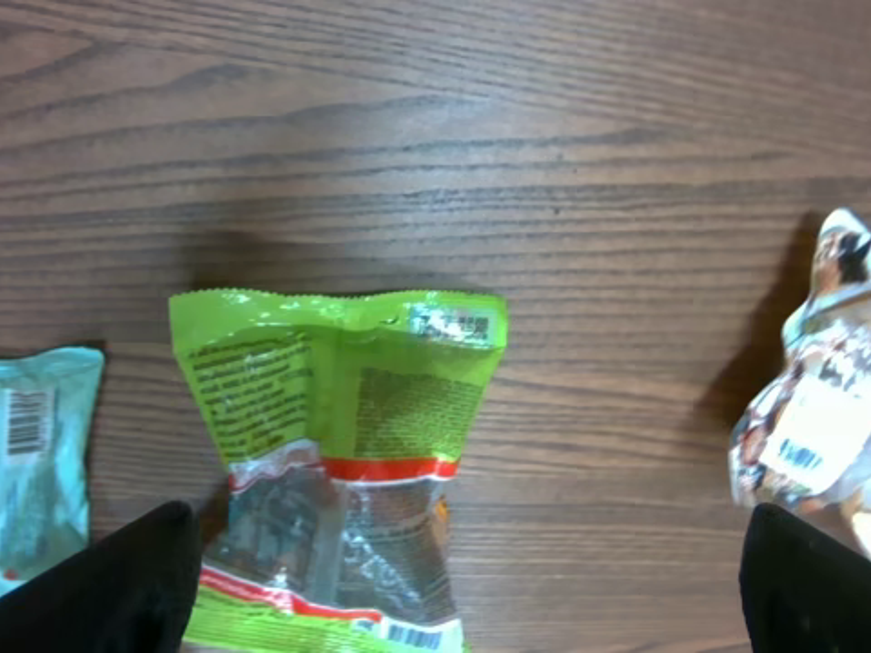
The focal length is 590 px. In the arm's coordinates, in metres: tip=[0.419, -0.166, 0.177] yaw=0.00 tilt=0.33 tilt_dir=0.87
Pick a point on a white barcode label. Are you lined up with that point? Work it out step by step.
White barcode label: at (28, 405)
Going straight down, the gripper lands at: (377, 326)
Error right in the image ≈ -0.137 m
Error up in the image ≈ -0.025 m
Image right, in the arm's axes = (cos(yaw), sin(yaw)) = (cos(0.00), sin(0.00)) = (1.000, 0.000)
Image up, in the arm's axes = (-sin(yaw), cos(yaw)) = (0.000, 1.000)
Move = error right × image right + error up × image up = -0.137 × (1.000, 0.000) + (-0.025) × (0.000, 1.000) = (-0.137, -0.025) m
Goal = tip + move = (0.419, -0.166) + (-0.137, -0.025) = (0.282, -0.191) m
Length of the move = √((-0.137)² + (-0.025)²) = 0.139 m
Lined up (within 0.02 m)? 0.139 ≥ 0.02, so no
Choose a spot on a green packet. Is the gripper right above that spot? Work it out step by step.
Green packet: at (338, 381)
Going straight down, the gripper lands at: (377, 326)
Error right in the image ≈ -0.018 m
Error up in the image ≈ -0.019 m
Image right, in the arm's axes = (cos(yaw), sin(yaw)) = (cos(0.00), sin(0.00)) = (1.000, 0.000)
Image up, in the arm's axes = (-sin(yaw), cos(yaw)) = (0.000, 1.000)
Move = error right × image right + error up × image up = -0.018 × (1.000, 0.000) + (-0.019) × (0.000, 1.000) = (-0.018, -0.019) m
Goal = tip + move = (0.419, -0.166) + (-0.018, -0.019) = (0.401, -0.185) m
Length of the move = √((-0.018)² + (-0.019)²) = 0.026 m
Lined up (within 0.02 m)? 0.026 ≥ 0.02, so no
